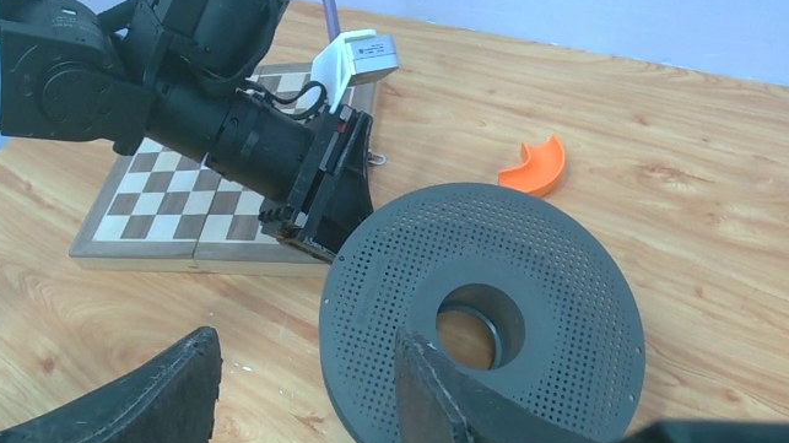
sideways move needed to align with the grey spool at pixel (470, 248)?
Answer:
right: 100 millimeters
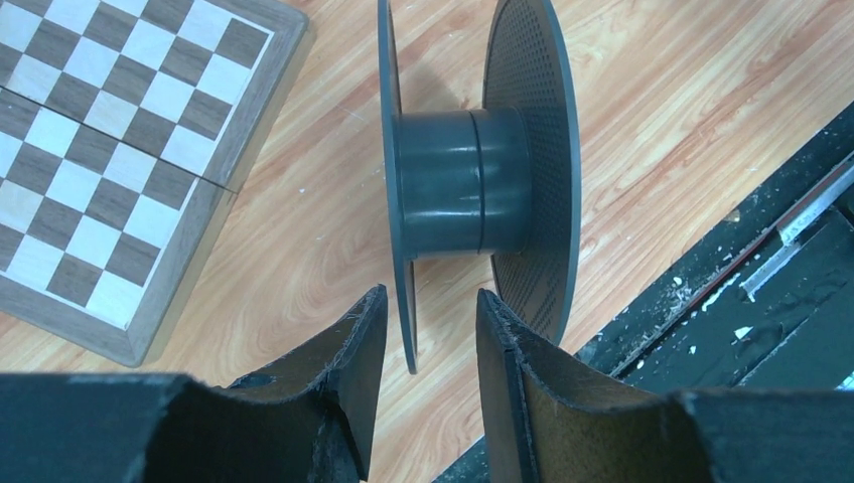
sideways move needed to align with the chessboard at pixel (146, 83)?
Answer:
left: 210 millimeters
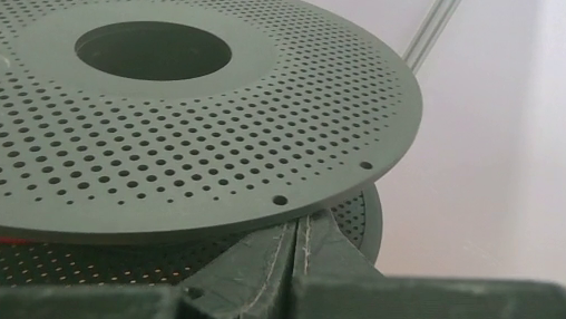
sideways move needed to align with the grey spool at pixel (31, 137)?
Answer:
left: 65 millimeters
